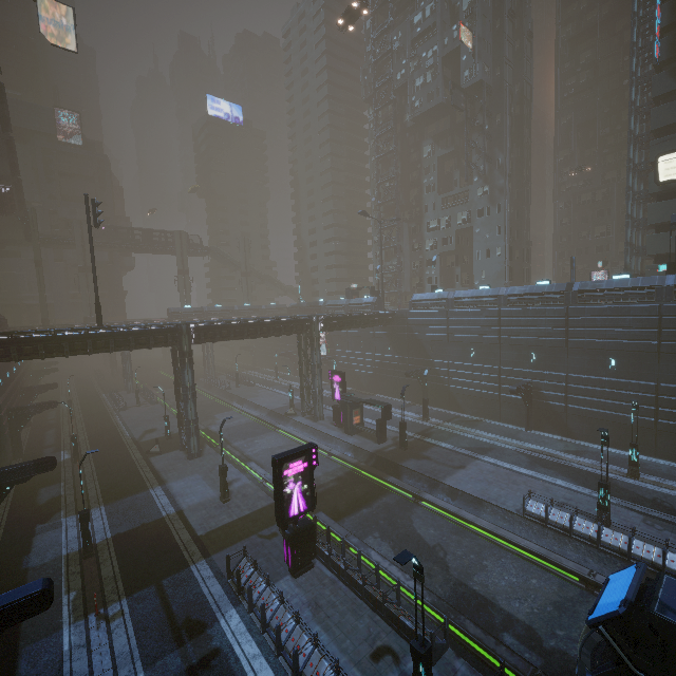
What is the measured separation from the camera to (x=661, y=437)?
26.0 m

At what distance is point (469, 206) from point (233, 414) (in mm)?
45633

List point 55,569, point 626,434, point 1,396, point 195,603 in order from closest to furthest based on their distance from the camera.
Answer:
point 195,603 → point 55,569 → point 626,434 → point 1,396

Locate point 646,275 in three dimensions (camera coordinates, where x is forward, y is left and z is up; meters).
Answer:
(34.25, -31.31, 6.37)

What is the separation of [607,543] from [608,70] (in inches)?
2913

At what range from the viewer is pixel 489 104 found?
47125 millimetres

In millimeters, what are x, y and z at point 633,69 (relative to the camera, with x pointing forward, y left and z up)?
(36594, -31962, 29103)

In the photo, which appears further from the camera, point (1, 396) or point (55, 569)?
point (1, 396)

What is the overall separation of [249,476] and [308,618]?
50.9 ft

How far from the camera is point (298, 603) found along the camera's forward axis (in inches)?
580

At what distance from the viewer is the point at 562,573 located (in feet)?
55.2

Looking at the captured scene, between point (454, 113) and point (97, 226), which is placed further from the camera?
point (454, 113)

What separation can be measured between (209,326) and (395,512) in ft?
68.7

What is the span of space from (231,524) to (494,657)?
14584 mm

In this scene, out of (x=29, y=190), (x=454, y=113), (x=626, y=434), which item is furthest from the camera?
(x=29, y=190)

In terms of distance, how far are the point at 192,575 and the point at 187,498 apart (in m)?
7.80

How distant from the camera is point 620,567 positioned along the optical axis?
16.4 meters

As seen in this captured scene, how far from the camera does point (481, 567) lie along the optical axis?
57.9 feet

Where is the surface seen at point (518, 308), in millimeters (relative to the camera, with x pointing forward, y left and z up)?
(33062, -17616, 2841)

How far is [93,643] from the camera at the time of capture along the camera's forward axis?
524 inches

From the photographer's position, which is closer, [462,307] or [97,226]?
[97,226]

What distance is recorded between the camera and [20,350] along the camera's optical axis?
72.7 ft

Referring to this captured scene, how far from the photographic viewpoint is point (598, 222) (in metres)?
57.6
